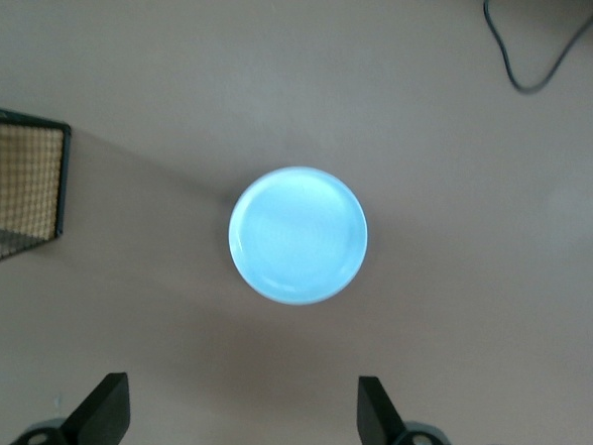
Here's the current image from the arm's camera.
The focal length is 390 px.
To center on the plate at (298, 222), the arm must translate right.
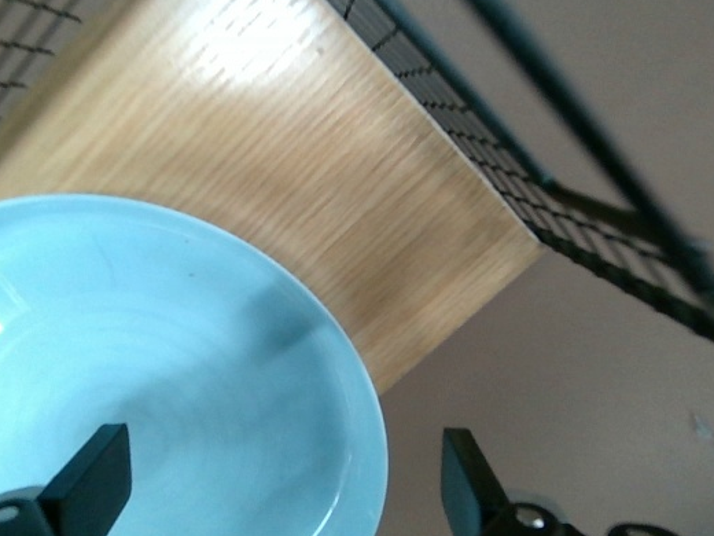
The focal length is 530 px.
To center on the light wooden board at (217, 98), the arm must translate left.
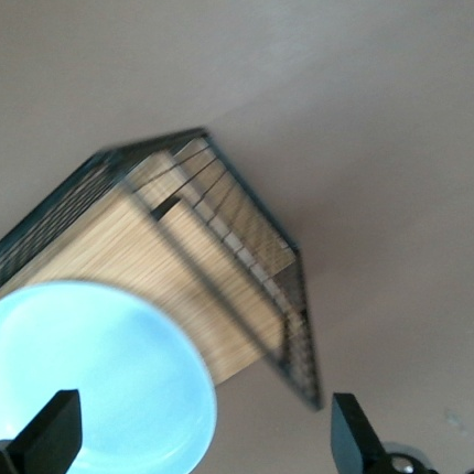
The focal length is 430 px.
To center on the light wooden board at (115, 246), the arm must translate left.
